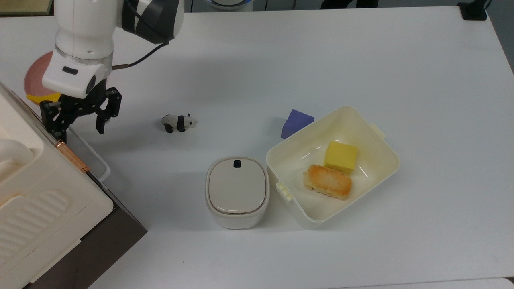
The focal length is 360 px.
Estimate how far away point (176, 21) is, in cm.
60.3
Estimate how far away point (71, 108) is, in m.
0.647
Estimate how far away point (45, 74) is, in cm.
53.6
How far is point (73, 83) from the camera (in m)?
0.543
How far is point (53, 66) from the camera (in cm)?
54.4
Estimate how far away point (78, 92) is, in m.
0.545
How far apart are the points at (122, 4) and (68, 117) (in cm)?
23.1
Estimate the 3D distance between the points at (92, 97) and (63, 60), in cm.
8.8
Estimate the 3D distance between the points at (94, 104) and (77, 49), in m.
0.144
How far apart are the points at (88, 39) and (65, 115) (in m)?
0.198
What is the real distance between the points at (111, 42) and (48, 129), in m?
0.210
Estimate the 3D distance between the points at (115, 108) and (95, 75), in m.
0.159
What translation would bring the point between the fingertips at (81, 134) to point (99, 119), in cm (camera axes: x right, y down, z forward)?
3.5, -3.1, 0.4
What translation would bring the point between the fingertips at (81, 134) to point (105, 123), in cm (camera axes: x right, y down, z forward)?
4.5, -2.4, 1.2
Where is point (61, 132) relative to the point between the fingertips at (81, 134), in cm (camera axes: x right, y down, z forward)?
-1.2, -0.3, -5.3
